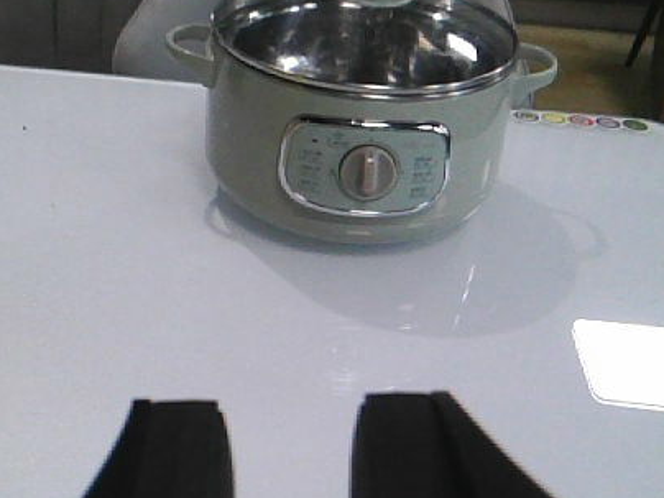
Pixel [636, 179] is how far from the camera (mm)? Roughly is fine. Number only. Answer: 774
Is pixel [291, 303] less than 1300 mm away from where the picture was taken? Answer: Yes
How much distance separates the camera from pixel [590, 373] (mm)? Roughly is fine. Number only. Answer: 547
Work out how far pixel [280, 78] is from the camera's viewpoint. Report lengths in mm. Roughly is fine. Number only. Answer: 551
I'd like the distance from the camera to pixel [257, 423]. Report lengths in mm. Roughly is fine. Number only. Answer: 477
What's the length of the vector from pixel [291, 303] to pixel [636, 179] (mm)? Roughly is fine. Number only. Answer: 383
Work out whether pixel [207, 441] or pixel [296, 482] is the more distant one. Answer: pixel [296, 482]
What's the 3D distance pixel [590, 373] to pixel [280, 78] (mm)? Roughly is fine. Number only. Answer: 285
